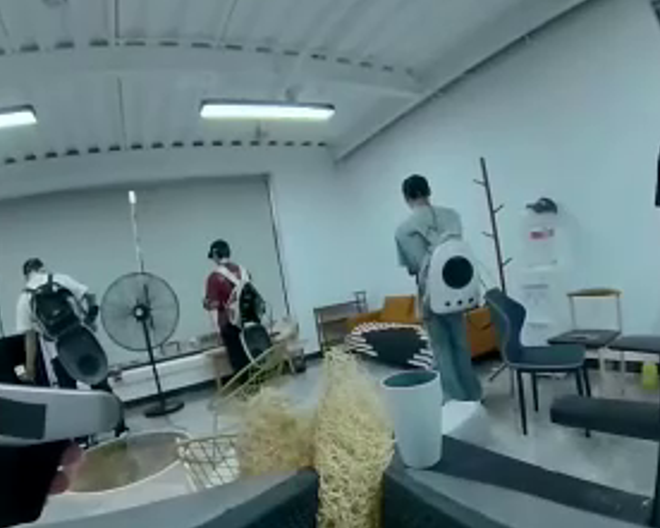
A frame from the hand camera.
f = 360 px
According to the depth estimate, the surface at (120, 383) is 3.47 metres from the camera.
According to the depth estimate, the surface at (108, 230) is 3.77 metres from the camera.
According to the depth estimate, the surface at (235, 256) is 4.41 metres from the camera.
